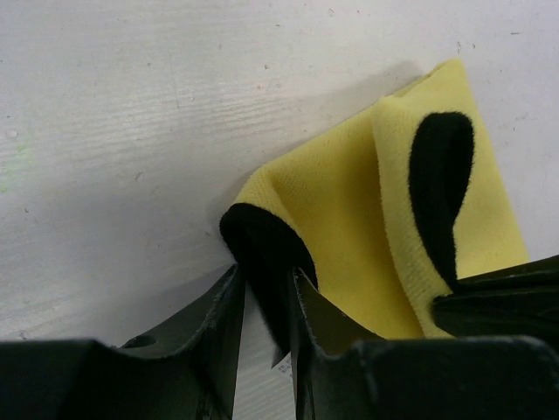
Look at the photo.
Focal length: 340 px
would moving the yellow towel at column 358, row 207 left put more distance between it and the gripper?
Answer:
No
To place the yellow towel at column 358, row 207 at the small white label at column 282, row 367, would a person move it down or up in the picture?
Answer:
down
